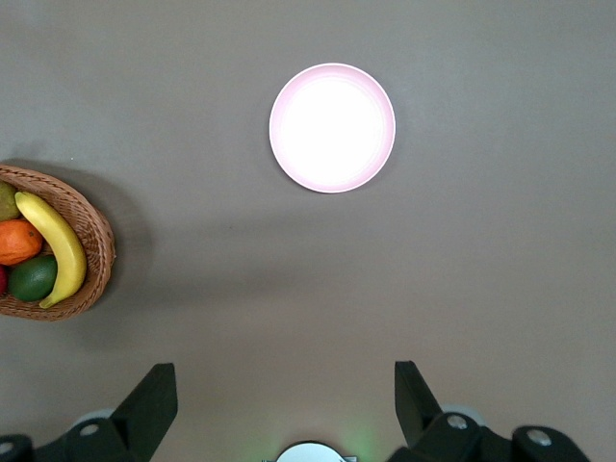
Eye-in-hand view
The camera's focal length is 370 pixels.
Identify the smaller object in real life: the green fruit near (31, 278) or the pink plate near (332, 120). green fruit
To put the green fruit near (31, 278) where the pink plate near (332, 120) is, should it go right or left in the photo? right
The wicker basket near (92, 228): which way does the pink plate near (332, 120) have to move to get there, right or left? left
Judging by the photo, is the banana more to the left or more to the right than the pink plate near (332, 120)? left
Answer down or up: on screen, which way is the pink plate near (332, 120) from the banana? up
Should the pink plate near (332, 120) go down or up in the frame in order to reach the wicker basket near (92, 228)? down
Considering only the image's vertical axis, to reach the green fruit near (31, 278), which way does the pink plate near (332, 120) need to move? down
